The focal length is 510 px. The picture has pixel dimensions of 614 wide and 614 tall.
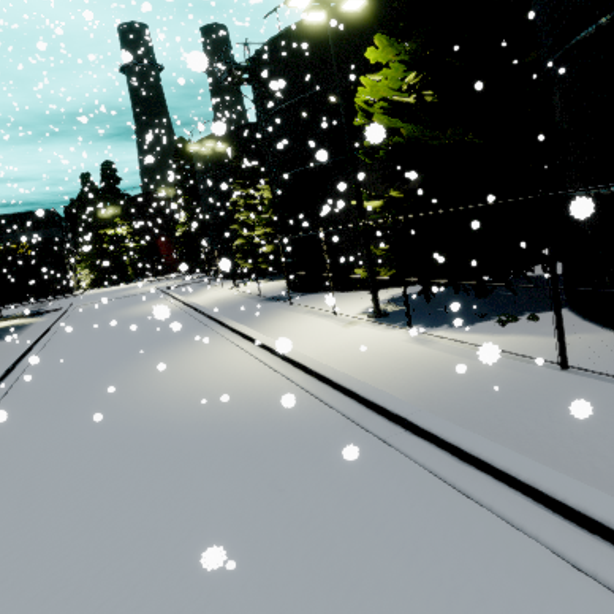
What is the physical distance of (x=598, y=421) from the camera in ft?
21.4

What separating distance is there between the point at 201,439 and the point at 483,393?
493 cm

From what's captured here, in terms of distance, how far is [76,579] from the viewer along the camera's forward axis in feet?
19.2

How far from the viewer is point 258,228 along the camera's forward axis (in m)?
38.7

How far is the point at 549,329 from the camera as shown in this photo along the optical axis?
11111 millimetres

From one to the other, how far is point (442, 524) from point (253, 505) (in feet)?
7.93

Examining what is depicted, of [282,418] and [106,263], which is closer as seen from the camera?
[106,263]

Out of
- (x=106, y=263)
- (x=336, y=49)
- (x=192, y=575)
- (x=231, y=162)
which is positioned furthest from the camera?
(x=231, y=162)

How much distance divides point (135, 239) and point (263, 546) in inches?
2912

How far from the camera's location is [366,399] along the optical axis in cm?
876

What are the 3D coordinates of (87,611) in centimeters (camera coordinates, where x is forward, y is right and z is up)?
(528, -207, -293)

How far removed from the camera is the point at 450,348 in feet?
36.8

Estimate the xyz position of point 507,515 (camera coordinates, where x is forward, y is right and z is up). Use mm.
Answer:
(5041, 2054, -2108)

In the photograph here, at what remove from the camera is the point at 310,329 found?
17.1 meters

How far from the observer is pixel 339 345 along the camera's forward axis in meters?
13.8

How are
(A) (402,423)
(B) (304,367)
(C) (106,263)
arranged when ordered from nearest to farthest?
(A) (402,423) < (C) (106,263) < (B) (304,367)

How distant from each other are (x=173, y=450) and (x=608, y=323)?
9106 millimetres

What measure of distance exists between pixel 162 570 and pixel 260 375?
7002 millimetres

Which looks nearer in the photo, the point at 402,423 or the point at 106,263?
the point at 402,423

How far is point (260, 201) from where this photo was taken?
3846 cm

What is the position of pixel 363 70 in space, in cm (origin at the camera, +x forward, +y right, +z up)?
(2084, 245, 1002)

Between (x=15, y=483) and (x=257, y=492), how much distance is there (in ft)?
15.1

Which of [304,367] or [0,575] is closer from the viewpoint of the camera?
[0,575]
